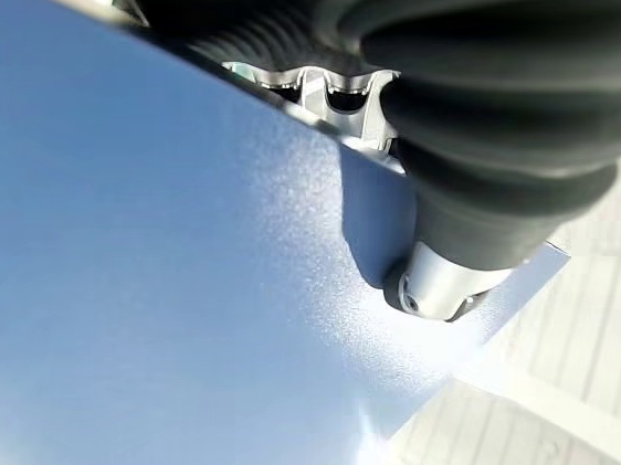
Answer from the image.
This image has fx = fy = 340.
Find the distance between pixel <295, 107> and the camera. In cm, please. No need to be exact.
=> About 8 centimetres
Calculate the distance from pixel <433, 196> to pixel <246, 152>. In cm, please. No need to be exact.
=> About 4 centimetres
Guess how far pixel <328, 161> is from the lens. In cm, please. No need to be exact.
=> About 9 centimetres
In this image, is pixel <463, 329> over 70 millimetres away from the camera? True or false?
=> True
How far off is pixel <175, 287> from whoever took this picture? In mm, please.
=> About 86 millimetres
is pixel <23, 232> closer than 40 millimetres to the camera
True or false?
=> False
